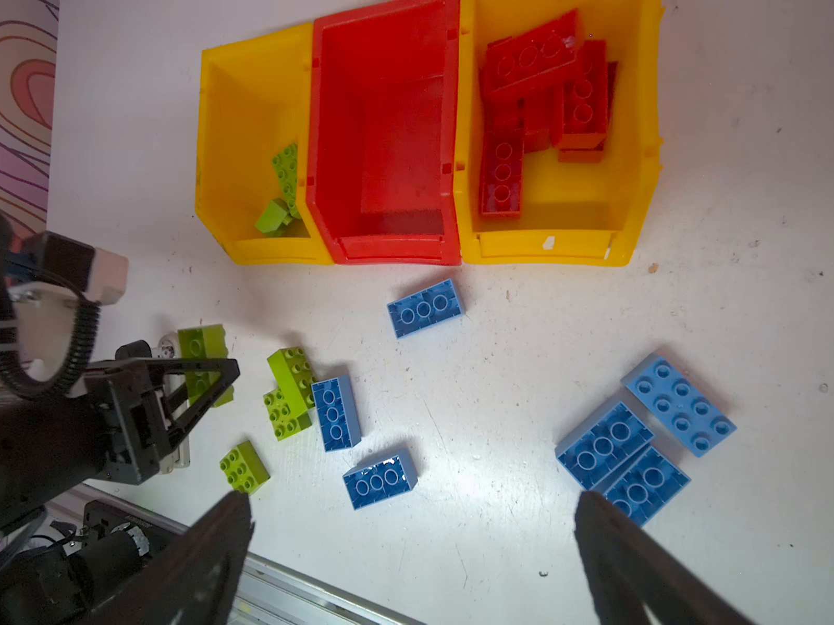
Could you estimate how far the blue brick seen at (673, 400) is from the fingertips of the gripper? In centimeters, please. About 24.6 cm
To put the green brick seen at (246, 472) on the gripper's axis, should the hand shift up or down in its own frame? Down
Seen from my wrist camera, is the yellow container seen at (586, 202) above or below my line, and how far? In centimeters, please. 3.3 cm up
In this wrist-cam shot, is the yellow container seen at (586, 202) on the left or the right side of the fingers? Right
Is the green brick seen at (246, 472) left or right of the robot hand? Left
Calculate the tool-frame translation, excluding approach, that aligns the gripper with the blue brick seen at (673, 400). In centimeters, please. 19.1 cm right and 7.9 cm down
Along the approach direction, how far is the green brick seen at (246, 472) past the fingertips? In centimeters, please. About 20.4 cm
